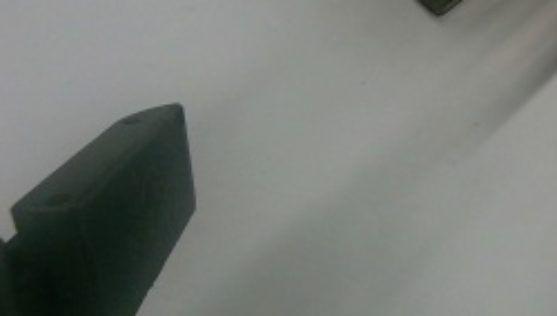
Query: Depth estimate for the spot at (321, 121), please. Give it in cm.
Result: approx. 19.4 cm
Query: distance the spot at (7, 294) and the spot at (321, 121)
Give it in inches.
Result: approx. 5.6 in
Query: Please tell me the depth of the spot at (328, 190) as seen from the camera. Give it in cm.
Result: approx. 18.4 cm
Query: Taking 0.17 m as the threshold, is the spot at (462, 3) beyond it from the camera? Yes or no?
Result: yes
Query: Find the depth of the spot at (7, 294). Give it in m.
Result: approx. 0.063 m
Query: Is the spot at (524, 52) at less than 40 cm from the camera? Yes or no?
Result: yes
